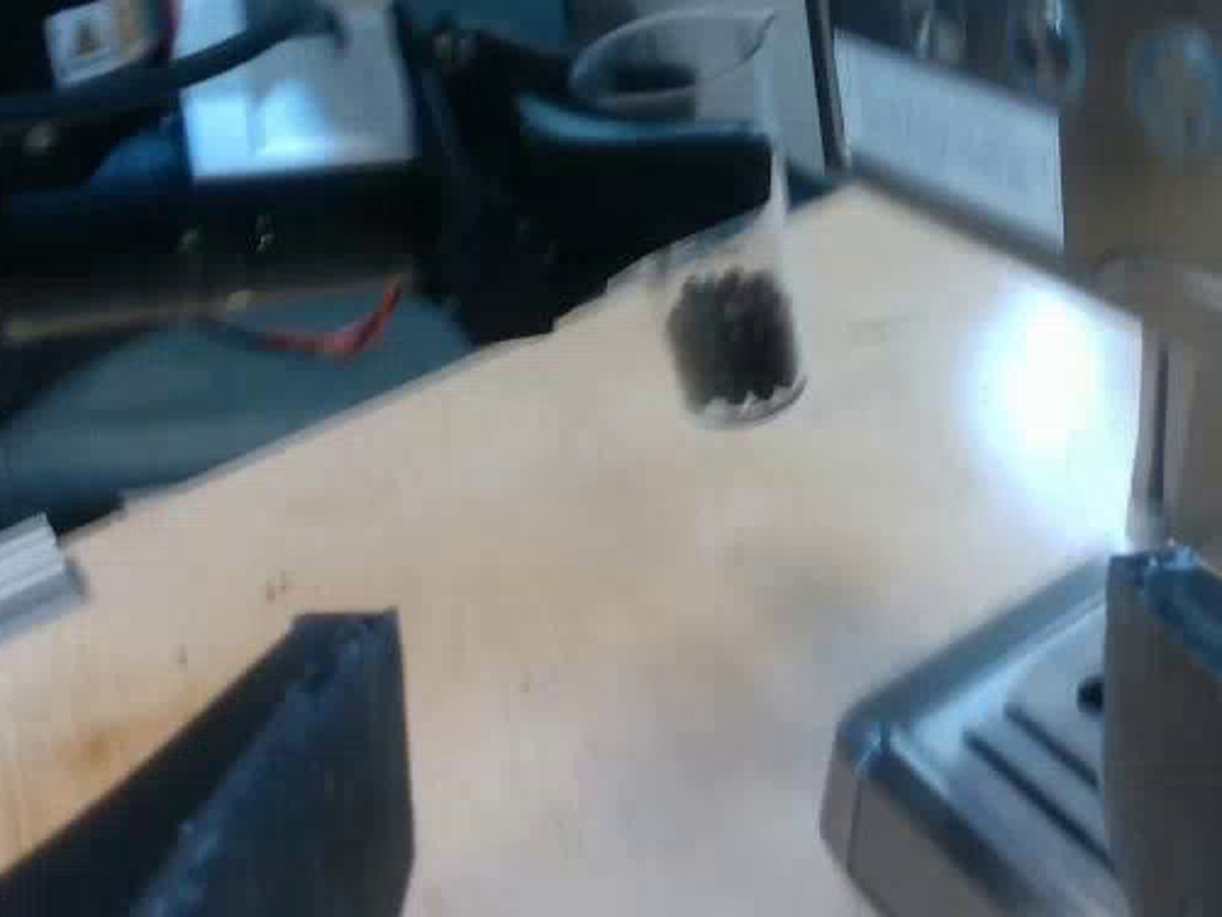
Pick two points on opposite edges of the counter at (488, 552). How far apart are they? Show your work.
Real size ≈ 43.3 cm
Edges: (74, 552), (1081, 552)
Size in the image = 1081 − 74 = 1007 px
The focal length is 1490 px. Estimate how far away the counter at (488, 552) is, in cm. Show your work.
Distance = focal length × real size ÷ size in the image = 1490 × 43.3 ÷ 1007 = 64.1 cm
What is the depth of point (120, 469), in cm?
116.7
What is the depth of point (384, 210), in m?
0.362
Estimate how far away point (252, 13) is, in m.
0.340
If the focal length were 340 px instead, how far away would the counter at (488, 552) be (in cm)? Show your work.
Distance = focal length × real size ÷ size in the image = 340 × 43.3 ÷ 1007 = 14.6 cm
